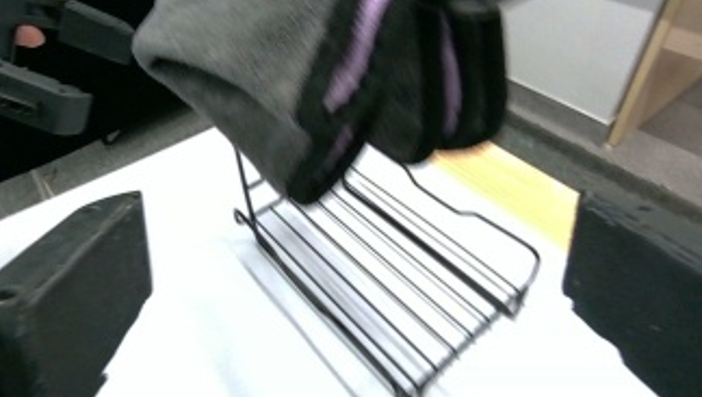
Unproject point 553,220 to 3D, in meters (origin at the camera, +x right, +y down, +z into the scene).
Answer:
(0.188, 0.020, 0.455)

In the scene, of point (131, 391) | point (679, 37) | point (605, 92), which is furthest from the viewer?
point (605, 92)

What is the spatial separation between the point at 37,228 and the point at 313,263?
0.27 metres

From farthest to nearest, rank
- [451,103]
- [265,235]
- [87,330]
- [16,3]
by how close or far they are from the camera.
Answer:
[265,235]
[16,3]
[451,103]
[87,330]

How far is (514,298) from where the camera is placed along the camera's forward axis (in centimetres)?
37.1

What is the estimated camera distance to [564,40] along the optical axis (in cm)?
136.1

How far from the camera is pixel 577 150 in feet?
4.67

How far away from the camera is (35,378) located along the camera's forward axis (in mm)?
59

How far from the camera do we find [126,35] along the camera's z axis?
264 mm

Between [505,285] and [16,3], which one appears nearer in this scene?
[16,3]

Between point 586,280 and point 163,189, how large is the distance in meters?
0.45

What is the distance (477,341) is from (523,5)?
1.31 m

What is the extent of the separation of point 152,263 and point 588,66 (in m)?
1.33

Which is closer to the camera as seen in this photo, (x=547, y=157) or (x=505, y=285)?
(x=505, y=285)

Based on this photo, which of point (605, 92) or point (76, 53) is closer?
point (76, 53)

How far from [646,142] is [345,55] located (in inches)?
61.36

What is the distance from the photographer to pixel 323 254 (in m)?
0.41

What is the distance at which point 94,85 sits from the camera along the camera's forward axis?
50.35 inches

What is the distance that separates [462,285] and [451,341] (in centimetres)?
5.2

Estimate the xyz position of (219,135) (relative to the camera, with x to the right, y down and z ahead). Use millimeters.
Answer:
(-154, -74, 539)

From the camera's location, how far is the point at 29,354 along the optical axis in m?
0.06

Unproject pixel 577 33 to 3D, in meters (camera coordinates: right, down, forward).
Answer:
(0.621, -0.455, 1.324)

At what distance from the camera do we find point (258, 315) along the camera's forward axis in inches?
14.64
